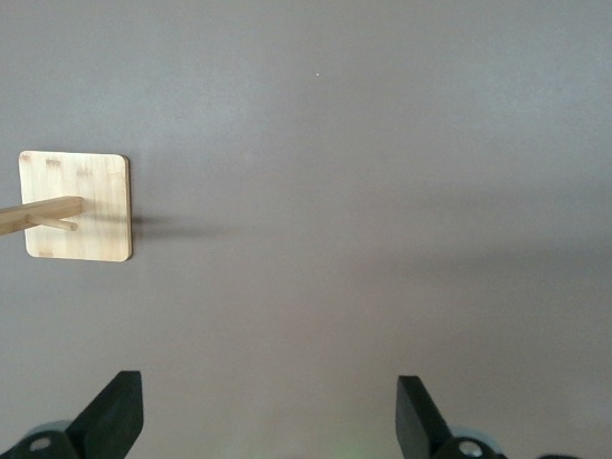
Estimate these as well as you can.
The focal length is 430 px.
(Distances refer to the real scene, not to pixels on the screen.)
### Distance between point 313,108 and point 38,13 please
0.402 meters

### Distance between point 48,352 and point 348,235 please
0.519 meters

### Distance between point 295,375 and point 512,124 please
0.490 meters

